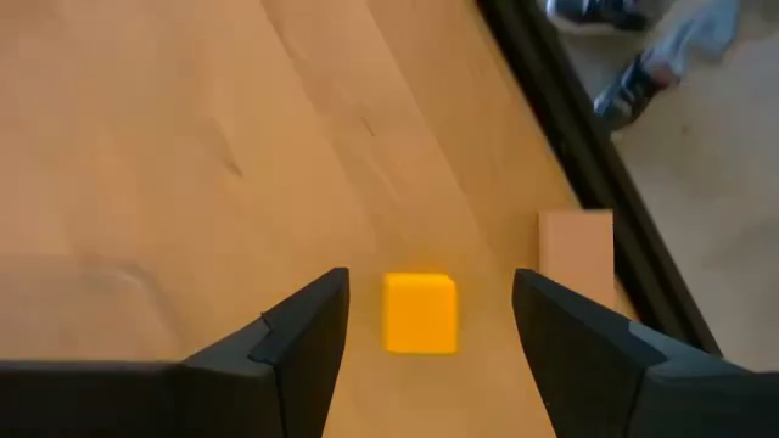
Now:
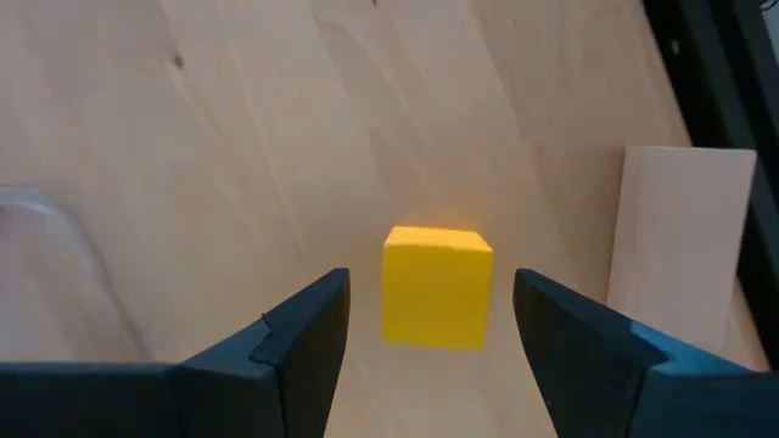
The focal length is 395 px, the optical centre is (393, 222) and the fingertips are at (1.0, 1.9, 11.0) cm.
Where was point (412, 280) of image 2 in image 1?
[401, 306]
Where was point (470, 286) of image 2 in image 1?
[443, 311]
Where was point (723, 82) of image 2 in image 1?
[593, 169]
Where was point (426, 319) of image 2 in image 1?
[412, 334]
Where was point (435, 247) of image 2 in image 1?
[417, 286]
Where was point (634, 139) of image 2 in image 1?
[543, 207]
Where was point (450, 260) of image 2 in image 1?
[428, 294]
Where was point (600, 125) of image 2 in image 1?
[520, 199]
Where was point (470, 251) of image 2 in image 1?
[438, 286]
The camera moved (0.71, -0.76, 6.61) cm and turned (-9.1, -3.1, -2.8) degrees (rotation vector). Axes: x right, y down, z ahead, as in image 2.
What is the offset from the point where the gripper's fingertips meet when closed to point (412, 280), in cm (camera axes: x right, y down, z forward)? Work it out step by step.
In image 1: (401, 306)
Lens distortion: small
With the camera's turn undone = (401, 306) rotated by (9.1, 3.1, 2.8) degrees = (420, 243)
Shift in y = 243 - 280 = -37 px
Pixels from centre = 243 - 222 = 21 px
Depth = (focal length · move down - pixels from centre · move ahead) / shift = (395 · (-0.76) - 21 · 6.61) / (-37) = (-300.2 - 138.81) / (-37) = -439.01 / (-37) = 11.9 cm
Right of the camera = (x - centre x) · depth / focal length = (412 - 393) · 11.9 / 395 = 0.6 cm
Down from the camera = (y - centre y) · depth / focal length = (280 - 222) · 11.9 / 395 = 1.7 cm
Offset = (right, down, depth) - fingertips = (0.6, 1.7, 11.9) - (1.0, 1.9, 11.0) = (-0.4, -0.2, 0.9) cm
If I closed now, would that point be between the fingertips? maybe
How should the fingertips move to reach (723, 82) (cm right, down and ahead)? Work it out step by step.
In image 1: (593, 169)
Lens distortion: small
With the camera's turn undone = (593, 169) rotated by (9.1, 3.1, 2.8) degrees = (632, 112)
Shift in x = 632 - 723 = -91 px
Pixels from centre = 632 - 393 = 239 px
Depth = (focal length · move right - pixels from centre · move ahead) / shift = (395 · 0.71 - 239 · 6.61) / (-91) = (280.45 - 1579.79) / (-91) = -1299.34 / (-91) = 14.3 cm
Right of the camera ≈ 12.2 cm
Down from the camera ≈ -5.2 cm
Offset = (right, down, depth) - fingertips = (12.2, -5.2, 14.3) - (1.0, 1.9, 11.0) = (11.2, -7.1, 3.3) cm
If I closed now, would that point be between the fingertips? no
